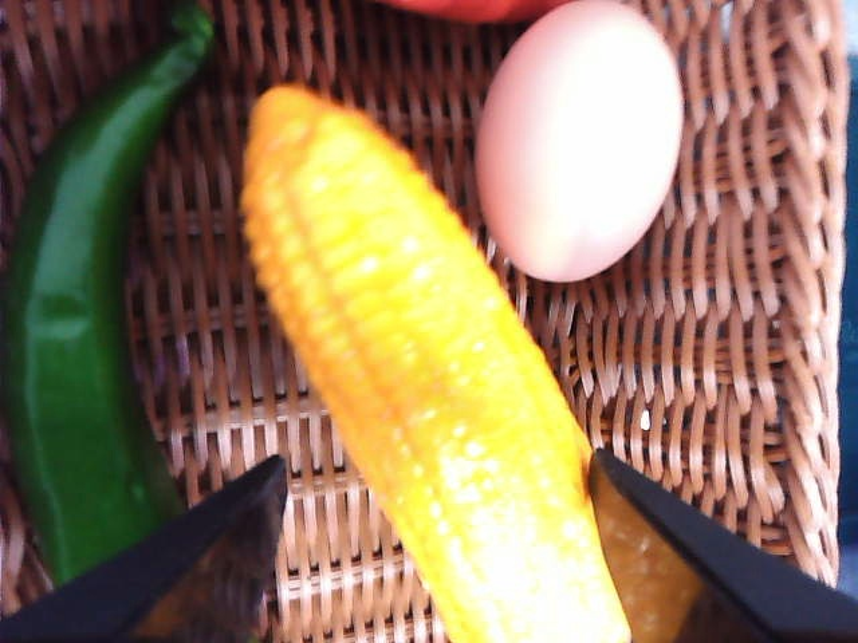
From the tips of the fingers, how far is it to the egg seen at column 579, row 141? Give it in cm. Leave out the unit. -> 7.4
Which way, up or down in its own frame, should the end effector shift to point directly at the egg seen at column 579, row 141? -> up
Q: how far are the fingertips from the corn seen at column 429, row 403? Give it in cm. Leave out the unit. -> 2.1
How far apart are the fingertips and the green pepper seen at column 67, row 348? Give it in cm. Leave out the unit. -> 7.4
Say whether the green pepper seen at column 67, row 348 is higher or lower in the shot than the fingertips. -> higher
